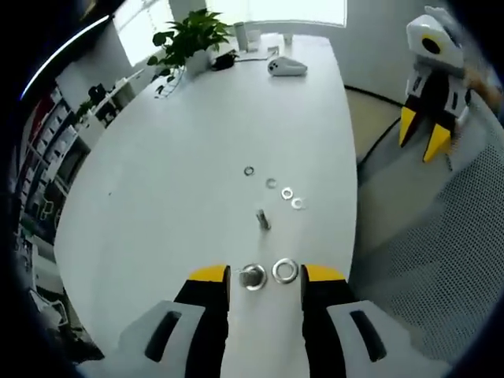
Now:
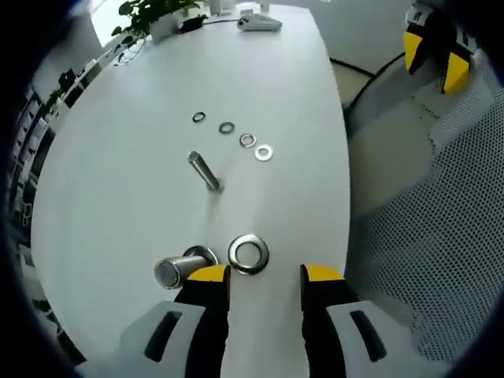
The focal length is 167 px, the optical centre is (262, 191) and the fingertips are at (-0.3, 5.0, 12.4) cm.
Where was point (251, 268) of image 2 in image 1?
[286, 280]
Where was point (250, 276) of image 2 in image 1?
[283, 285]
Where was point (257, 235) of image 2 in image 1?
[291, 258]
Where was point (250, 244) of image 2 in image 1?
[286, 264]
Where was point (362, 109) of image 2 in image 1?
[373, 161]
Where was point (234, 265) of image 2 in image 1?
[274, 277]
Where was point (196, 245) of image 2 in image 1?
[252, 263]
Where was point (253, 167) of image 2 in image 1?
[291, 214]
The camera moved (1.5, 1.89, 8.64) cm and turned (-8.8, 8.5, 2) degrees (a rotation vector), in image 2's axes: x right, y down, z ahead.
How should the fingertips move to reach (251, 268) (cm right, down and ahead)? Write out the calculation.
In image 1: (286, 280)
Lens distortion: too large to triangulate
Depth ~ 13.7 cm
Right of the camera ~ -0.9 cm
Down from the camera ~ 6.9 cm
Offset = (right, down, depth) - fingertips = (-0.9, 6.9, 13.7) - (-0.3, 5.0, 12.4) = (-0.6, 1.9, 1.3) cm
Would closing now pinch that exact spot? no
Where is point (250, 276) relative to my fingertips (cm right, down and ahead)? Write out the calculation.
In image 1: (283, 285)
Lens distortion: too large to triangulate
Depth ~ 13.6 cm
Right of the camera ~ -1.0 cm
Down from the camera ~ 7.7 cm
Offset = (right, down, depth) - fingertips = (-1.0, 7.7, 13.6) - (-0.3, 5.0, 12.4) = (-0.7, 2.7, 1.2) cm
Would closing now pinch that exact spot? no
